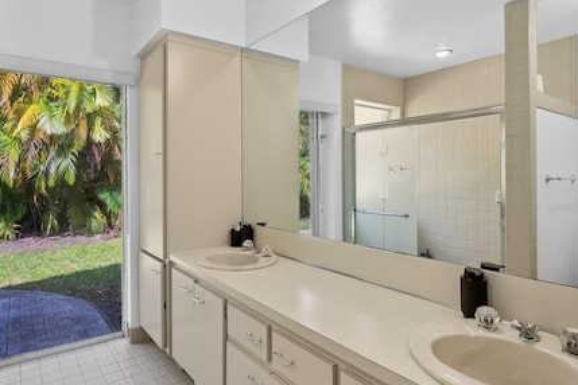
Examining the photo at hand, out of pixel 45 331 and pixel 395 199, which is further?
pixel 45 331

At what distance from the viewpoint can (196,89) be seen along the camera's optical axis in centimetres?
236

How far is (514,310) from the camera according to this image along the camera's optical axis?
133 cm

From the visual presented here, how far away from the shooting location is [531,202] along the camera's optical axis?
132 cm

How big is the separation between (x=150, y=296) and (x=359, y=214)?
1615 mm

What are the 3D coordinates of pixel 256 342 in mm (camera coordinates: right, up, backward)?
(-144, -615, -1496)

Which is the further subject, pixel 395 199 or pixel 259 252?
pixel 259 252

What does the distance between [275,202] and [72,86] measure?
2177mm

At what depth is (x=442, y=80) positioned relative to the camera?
1531 mm

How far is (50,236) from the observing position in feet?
10.5

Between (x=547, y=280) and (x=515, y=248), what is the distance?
0.42 ft

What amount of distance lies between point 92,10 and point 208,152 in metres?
1.39

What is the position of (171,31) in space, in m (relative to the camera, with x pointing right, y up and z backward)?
(-0.77, 1.05, -2.22)

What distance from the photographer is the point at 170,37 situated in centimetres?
222

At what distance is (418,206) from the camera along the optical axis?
164 cm

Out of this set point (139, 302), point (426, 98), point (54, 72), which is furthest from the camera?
point (139, 302)

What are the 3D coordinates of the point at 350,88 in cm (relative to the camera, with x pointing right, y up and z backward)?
(31, 56, -193)

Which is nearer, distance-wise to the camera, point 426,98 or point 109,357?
point 426,98

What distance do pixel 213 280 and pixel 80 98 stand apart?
2352mm

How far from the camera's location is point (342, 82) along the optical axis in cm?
198

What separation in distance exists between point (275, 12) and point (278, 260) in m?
1.57

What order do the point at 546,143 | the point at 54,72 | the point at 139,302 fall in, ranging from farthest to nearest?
the point at 139,302, the point at 54,72, the point at 546,143

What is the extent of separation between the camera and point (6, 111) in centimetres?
276
